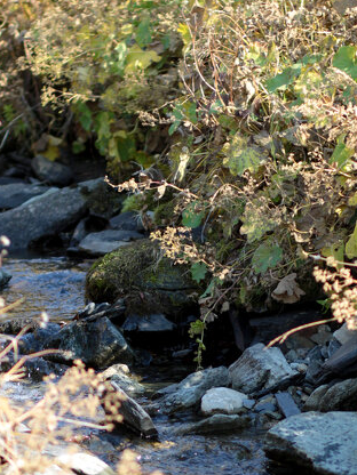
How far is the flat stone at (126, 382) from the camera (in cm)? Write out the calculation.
Endpoints: (106, 369), (144, 394)
Physical size ≈ 32.6 cm
Size in pixels = √((144 − 106)² + (394 − 369)²) = 45 px
Focal length ≈ 1970 px
Depth = focal length × physical size / size in pixels = 1970 × 32.6 / 45 = 1427.2 cm
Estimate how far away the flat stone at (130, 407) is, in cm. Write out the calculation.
Endpoints: (109, 383), (157, 436)
Physical size ≈ 42.9 cm
Size in pixels = √((157 − 109)² + (436 − 383)²) = 72 px
Depth = focal length × physical size / size in pixels = 1970 × 42.9 / 72 = 1173.8 cm
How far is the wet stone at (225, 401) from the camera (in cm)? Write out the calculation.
Endpoints: (200, 402), (250, 401)
Physical size ≈ 31.7 cm
Size in pixels = √((250 − 200)² + (402 − 401)²) = 50 px
Depth = focal length × physical size / size in pixels = 1970 × 31.7 / 50 = 1249.0 cm
